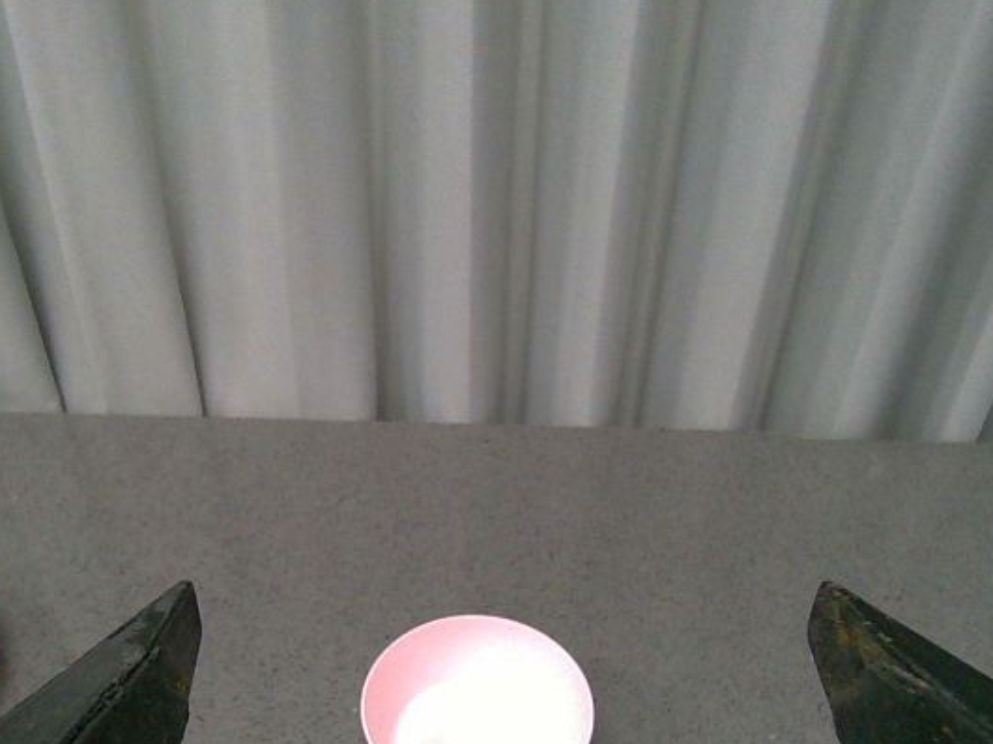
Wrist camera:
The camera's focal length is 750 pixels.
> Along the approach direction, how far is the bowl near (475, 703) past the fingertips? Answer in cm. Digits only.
22.3
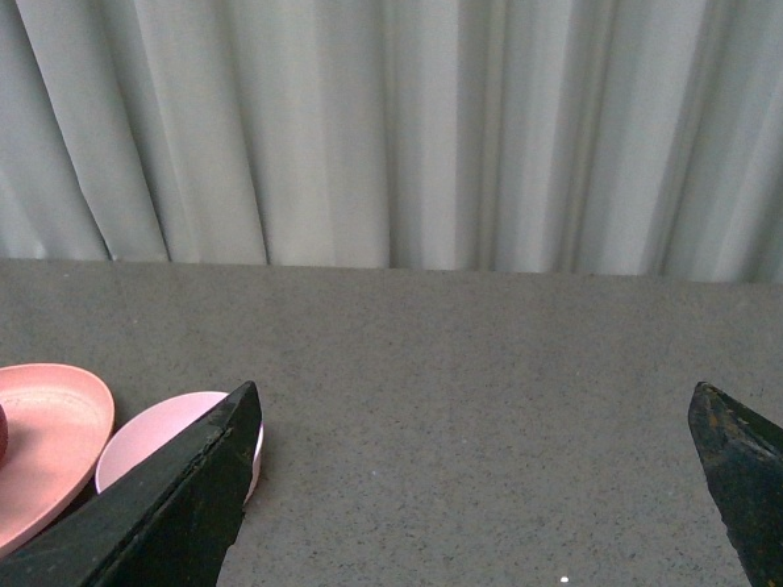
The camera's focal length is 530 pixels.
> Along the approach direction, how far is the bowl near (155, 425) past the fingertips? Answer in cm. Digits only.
23.2
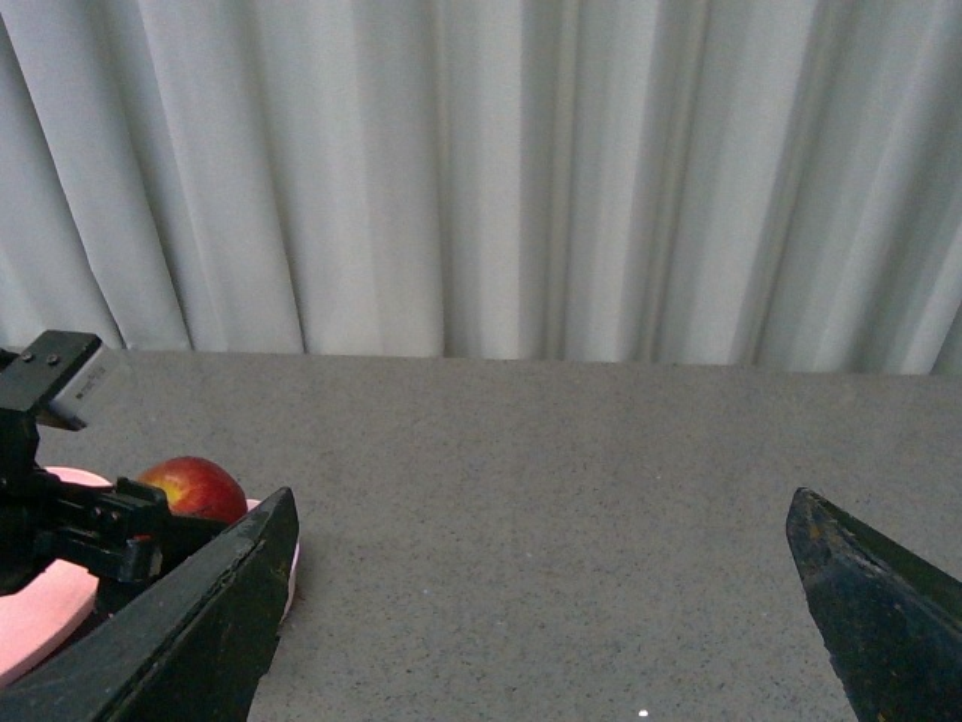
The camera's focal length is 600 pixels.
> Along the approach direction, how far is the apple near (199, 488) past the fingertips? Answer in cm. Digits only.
19.7
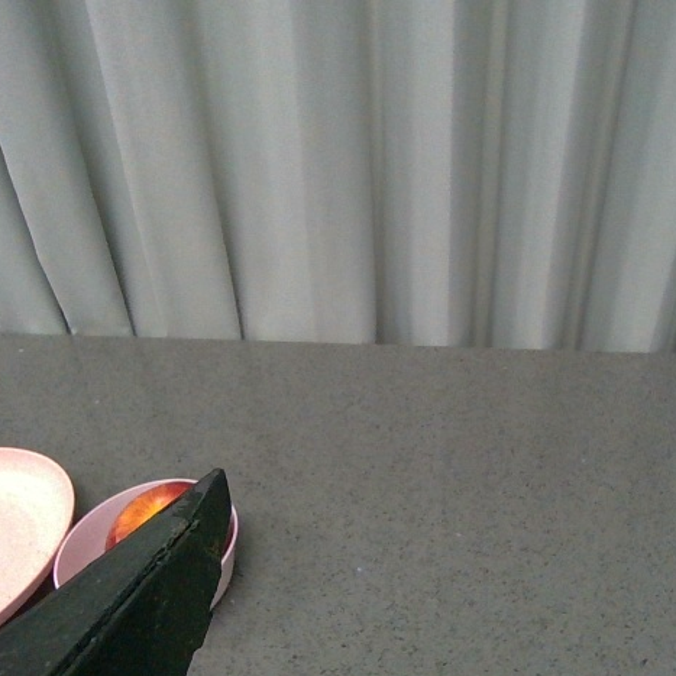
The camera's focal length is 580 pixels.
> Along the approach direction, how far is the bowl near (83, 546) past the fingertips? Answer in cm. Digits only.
20.8
